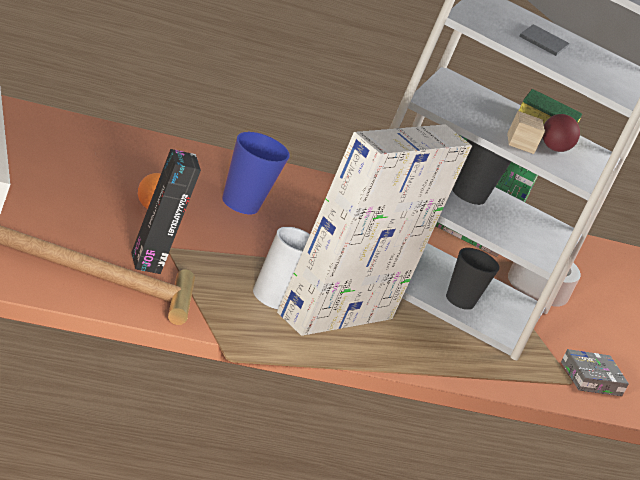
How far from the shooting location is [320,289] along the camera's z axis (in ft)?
9.19

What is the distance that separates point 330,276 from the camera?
279.4 centimetres

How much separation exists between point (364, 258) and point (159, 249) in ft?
0.96

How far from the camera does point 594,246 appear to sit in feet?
11.35

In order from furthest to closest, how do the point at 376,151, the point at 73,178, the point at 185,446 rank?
1. the point at 185,446
2. the point at 73,178
3. the point at 376,151

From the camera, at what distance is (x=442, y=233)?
328.7cm

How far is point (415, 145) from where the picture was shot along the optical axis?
2761 mm

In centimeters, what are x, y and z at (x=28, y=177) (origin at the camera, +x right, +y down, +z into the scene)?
(-43.3, -9.3, 294.3)

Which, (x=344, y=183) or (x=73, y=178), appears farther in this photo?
(x=73, y=178)

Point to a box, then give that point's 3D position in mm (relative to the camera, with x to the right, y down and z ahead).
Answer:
[373,227], at (75, -18, 2791)

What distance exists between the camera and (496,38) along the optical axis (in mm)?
2860

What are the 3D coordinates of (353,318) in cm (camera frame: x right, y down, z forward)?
(4.9, 11.5, 290.0)

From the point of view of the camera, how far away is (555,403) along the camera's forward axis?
2.94 meters

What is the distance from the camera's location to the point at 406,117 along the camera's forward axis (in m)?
5.97

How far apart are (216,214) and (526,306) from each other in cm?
51.5

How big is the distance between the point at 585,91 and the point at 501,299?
17.41 inches

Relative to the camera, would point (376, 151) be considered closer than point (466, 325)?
Yes

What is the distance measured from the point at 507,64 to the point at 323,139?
4.045 ft
